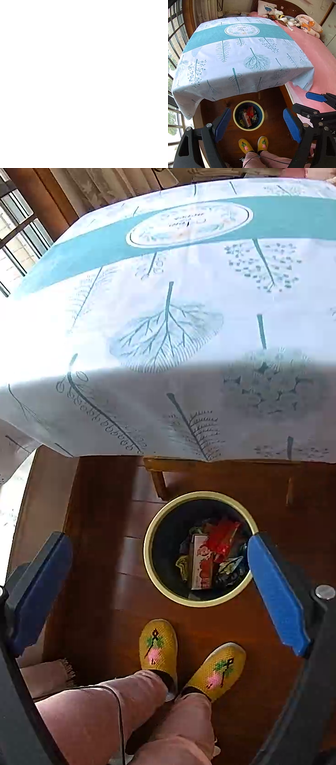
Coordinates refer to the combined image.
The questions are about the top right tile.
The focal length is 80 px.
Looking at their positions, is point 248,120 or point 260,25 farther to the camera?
point 248,120

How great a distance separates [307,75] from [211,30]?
64.0cm

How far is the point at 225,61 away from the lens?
0.254 metres

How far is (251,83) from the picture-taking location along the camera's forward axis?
0.981 ft

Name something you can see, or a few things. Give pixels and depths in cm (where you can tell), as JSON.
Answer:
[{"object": "carton", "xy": [248, 117], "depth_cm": 65.2}, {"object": "pink bed", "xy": [325, 58]}]

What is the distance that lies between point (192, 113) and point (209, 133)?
1.205 feet

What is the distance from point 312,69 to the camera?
0.330 meters

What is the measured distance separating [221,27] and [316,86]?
76.6 centimetres

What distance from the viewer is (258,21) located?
19.31 inches

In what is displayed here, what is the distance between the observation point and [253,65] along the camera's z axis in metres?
0.258

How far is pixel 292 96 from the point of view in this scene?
2.008 feet

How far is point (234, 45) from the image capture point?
0.297m

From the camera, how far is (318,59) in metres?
0.639

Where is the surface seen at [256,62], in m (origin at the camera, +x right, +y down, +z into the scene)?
(0.014, -0.073, 0.265)

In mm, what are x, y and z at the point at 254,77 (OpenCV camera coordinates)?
(7, -21, 266)

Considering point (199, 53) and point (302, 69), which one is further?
point (302, 69)

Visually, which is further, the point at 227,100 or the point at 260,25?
the point at 227,100

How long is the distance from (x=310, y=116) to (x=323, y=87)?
0.598 meters
